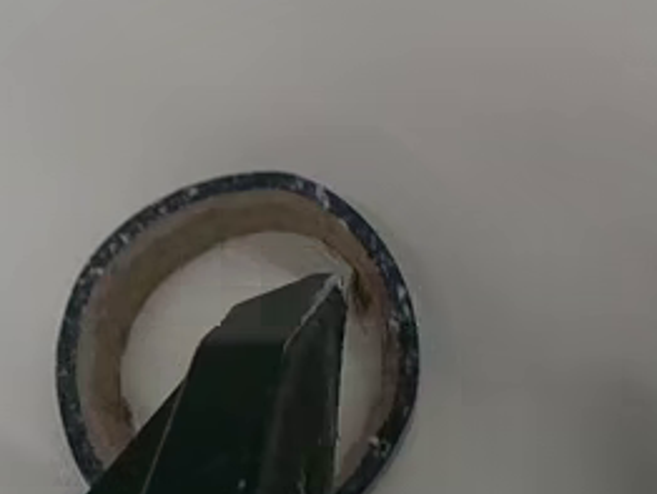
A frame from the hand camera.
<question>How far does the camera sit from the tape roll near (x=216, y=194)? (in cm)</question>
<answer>12.3</answer>
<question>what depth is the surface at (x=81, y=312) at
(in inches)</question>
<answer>4.7</answer>
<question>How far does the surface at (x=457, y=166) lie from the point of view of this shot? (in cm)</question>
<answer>12.7</answer>
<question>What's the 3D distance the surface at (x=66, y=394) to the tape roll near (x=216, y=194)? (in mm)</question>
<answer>29</answer>
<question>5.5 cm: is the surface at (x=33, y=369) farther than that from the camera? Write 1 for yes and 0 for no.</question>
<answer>1</answer>
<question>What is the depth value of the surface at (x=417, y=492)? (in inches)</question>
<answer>4.5</answer>
